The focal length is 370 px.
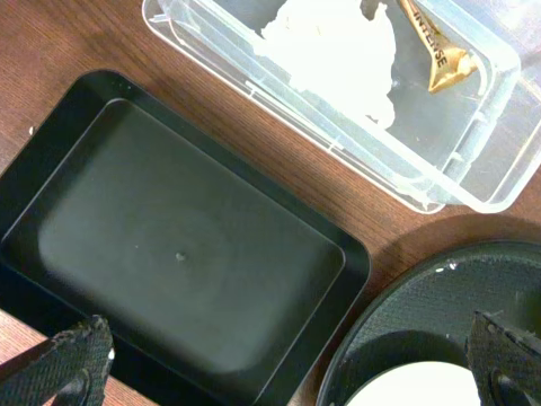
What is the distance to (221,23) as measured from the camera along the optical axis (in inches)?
9.31

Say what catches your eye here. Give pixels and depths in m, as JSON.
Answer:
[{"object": "shallow black tray", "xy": [169, 254], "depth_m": 0.316}]

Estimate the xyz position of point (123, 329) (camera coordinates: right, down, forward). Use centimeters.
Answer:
(-12.2, 10.5, 31.1)

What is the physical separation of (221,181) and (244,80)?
0.297 ft

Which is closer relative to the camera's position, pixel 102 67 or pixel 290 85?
pixel 290 85

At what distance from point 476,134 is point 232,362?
308 millimetres

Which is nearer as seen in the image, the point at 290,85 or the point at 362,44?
the point at 290,85

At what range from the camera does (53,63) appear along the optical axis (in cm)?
31.6

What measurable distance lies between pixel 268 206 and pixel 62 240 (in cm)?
17.2

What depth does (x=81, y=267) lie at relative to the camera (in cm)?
31.0

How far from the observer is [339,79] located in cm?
31.1

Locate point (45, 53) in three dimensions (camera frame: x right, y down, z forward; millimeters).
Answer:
(-187, -125, 316)

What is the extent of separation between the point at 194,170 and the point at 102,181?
7.6cm

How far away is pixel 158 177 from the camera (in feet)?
1.042

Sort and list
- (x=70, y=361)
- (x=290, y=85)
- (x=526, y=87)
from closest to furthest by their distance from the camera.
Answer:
1. (x=70, y=361)
2. (x=290, y=85)
3. (x=526, y=87)

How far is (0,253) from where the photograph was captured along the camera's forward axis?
1.001 feet

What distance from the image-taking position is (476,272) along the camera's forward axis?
33.9cm

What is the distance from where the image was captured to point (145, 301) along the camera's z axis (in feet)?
1.026
